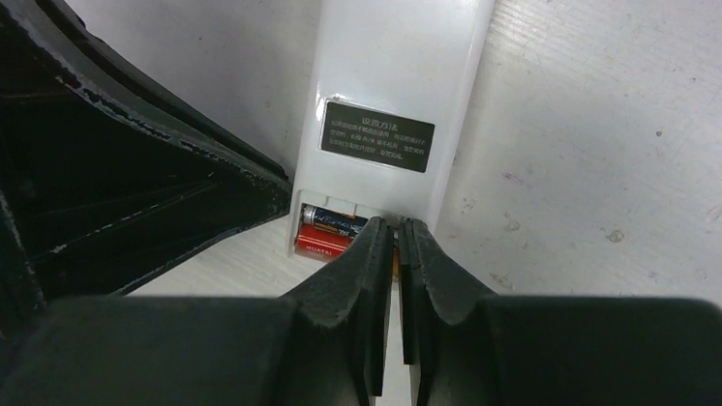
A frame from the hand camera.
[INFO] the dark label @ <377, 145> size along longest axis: 1.5 inches
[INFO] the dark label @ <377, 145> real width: 0.7 inches
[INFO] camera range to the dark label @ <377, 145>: 5.6 inches
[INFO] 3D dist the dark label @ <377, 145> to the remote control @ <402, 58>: 1.2 inches
